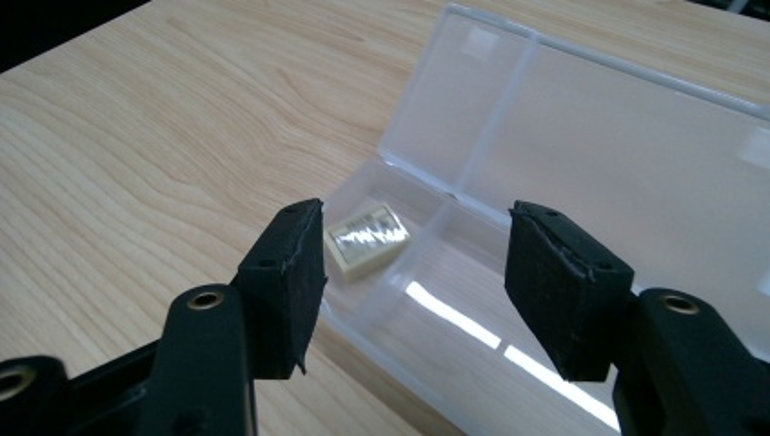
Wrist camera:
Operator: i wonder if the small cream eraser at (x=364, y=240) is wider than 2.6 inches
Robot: no
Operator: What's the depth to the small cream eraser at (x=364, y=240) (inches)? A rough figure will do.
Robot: 7
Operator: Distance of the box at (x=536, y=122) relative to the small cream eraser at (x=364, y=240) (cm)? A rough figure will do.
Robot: 9
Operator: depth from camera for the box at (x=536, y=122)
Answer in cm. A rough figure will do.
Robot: 16
